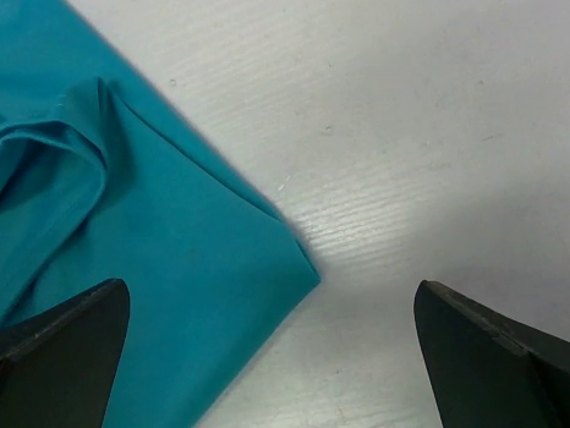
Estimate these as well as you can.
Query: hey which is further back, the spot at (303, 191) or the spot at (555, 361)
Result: Probably the spot at (303, 191).
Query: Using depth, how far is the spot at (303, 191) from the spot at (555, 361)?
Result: About 0.153 meters, straight-line.
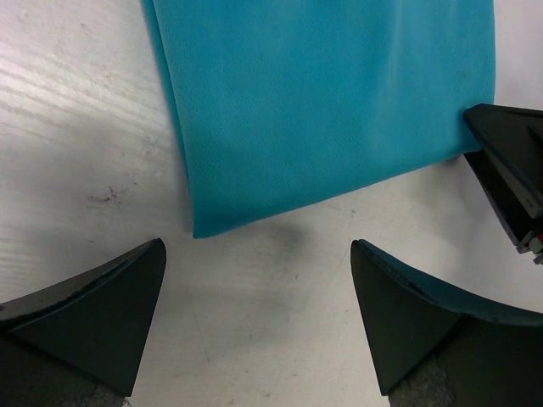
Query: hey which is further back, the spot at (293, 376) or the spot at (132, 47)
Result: Probably the spot at (293, 376).
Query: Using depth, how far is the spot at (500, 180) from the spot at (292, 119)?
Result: About 0.167 meters, straight-line.
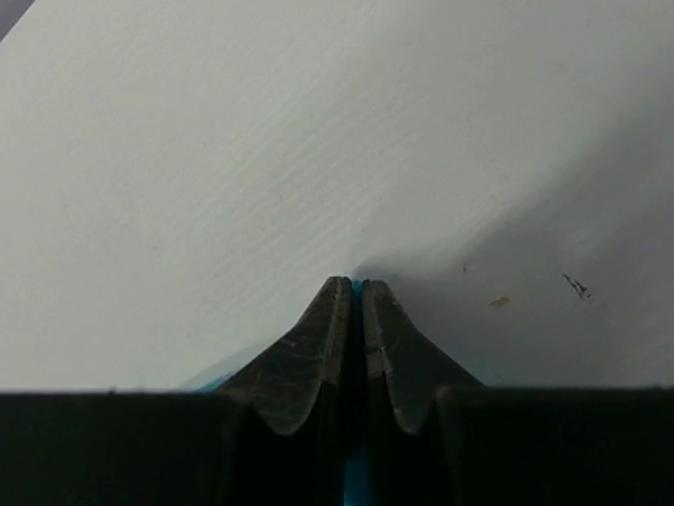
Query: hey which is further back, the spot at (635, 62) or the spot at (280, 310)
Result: Probably the spot at (280, 310).
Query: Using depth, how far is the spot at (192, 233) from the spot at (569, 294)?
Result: About 0.101 meters, straight-line.
